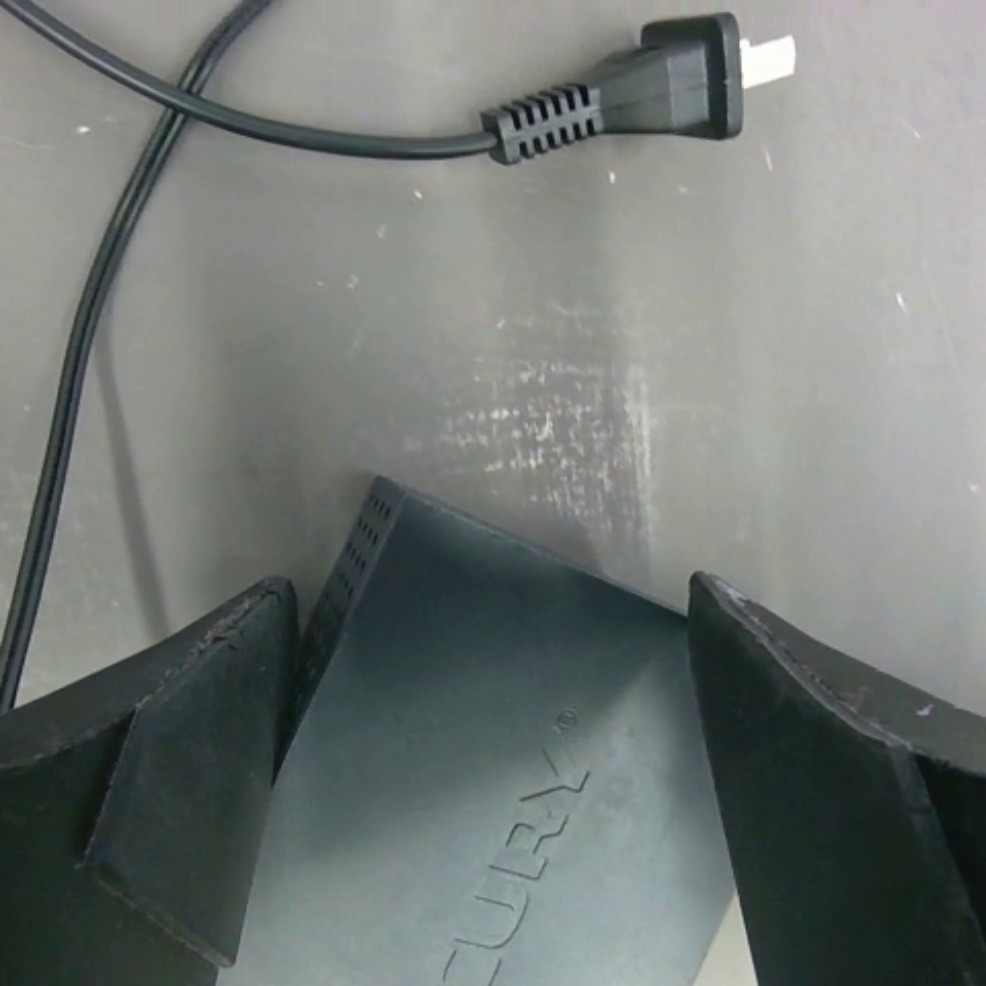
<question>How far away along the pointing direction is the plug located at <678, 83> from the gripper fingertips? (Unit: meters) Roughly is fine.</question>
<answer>0.06 meters.</answer>
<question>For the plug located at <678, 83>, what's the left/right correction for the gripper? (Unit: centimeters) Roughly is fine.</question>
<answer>Right 3 centimeters.</answer>
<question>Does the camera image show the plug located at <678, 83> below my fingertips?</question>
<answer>No.</answer>
